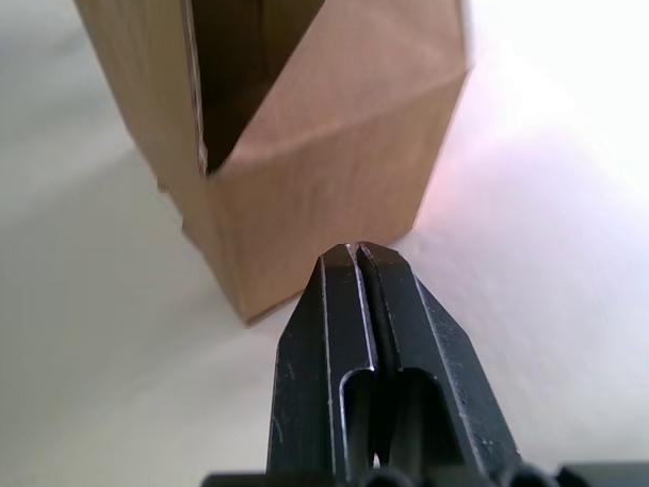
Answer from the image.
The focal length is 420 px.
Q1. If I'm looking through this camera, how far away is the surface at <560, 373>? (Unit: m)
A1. 0.122 m

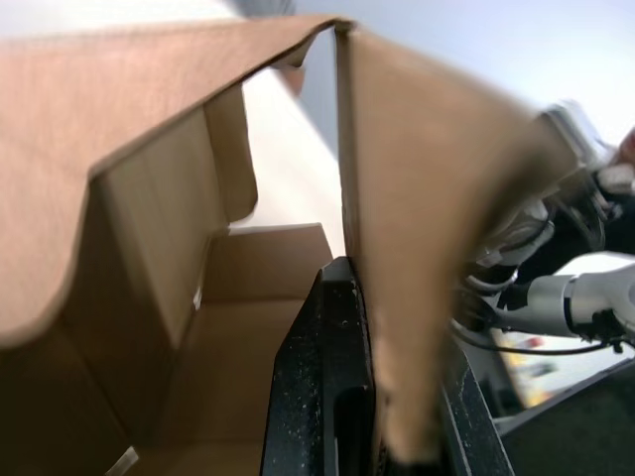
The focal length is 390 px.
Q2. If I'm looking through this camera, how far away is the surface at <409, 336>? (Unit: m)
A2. 0.060 m

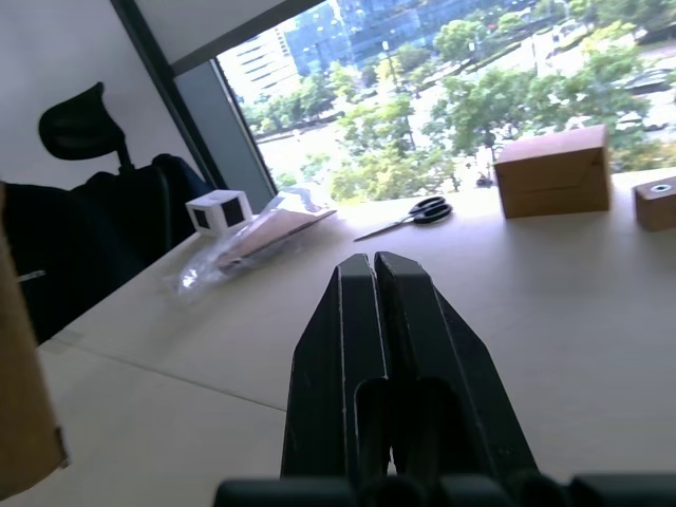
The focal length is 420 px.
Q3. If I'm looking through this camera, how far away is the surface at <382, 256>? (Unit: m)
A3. 0.091 m

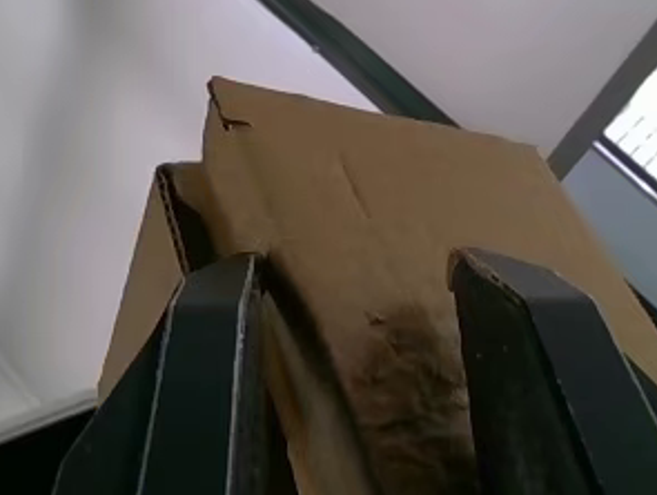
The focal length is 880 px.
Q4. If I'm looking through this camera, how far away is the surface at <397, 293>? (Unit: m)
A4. 0.108 m

